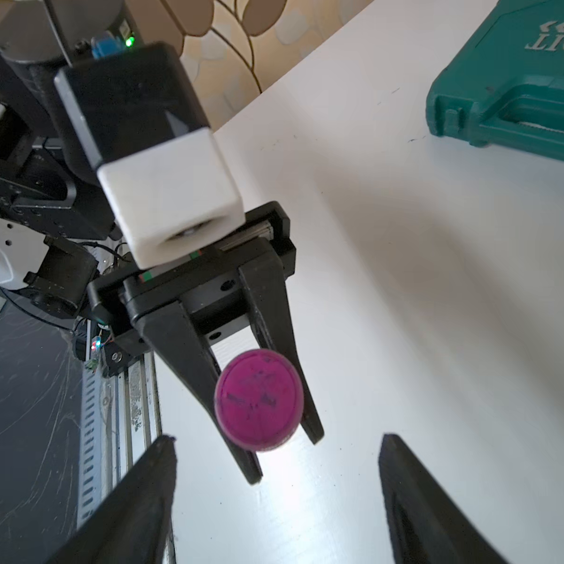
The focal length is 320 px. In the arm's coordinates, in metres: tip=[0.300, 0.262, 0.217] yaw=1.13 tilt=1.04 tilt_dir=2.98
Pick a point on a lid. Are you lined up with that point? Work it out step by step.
Lid: at (258, 398)
Where the gripper would land if it went straight down: (382, 467)
Error right in the image ≈ -0.015 m
Error up in the image ≈ 0.020 m
Image right, in the arm's axes = (cos(yaw), sin(yaw)) = (cos(1.13), sin(1.13)) = (0.427, 0.904)
Image up, in the arm's axes = (-sin(yaw), cos(yaw)) = (-0.904, 0.427)
Move = error right · image right + error up · image up = -0.015 · (0.427, 0.904) + 0.020 · (-0.904, 0.427) = (-0.024, -0.005) m
New position = tip + move = (0.300, 0.262) + (-0.024, -0.005) = (0.276, 0.257) m
Distance to move = √((-0.024)² + (-0.005)²) = 0.025 m
Lined up (within 0.02 m)? 0.025 ≥ 0.02, so no
